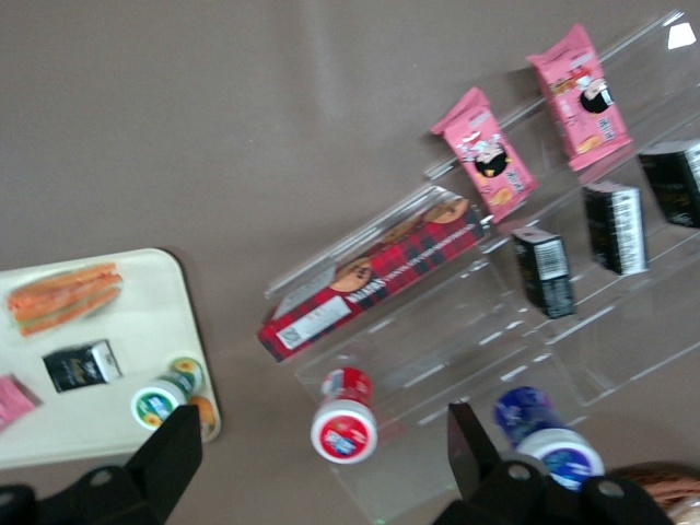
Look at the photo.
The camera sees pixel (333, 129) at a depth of 0.47 m.
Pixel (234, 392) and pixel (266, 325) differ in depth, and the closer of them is pixel (266, 325).
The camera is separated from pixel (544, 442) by 0.30 m.
